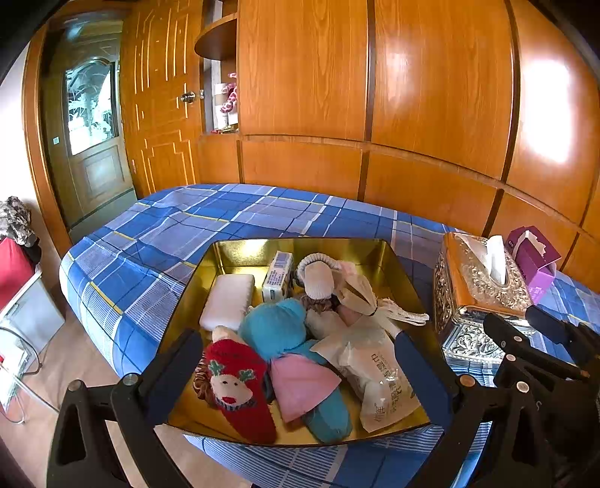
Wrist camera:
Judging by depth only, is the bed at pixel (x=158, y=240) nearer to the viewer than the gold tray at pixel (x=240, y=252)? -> no
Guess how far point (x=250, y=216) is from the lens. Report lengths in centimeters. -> 51.4 cm
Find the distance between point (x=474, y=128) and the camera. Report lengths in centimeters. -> 35.5 cm
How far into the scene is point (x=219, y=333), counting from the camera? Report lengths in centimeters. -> 19.0 cm
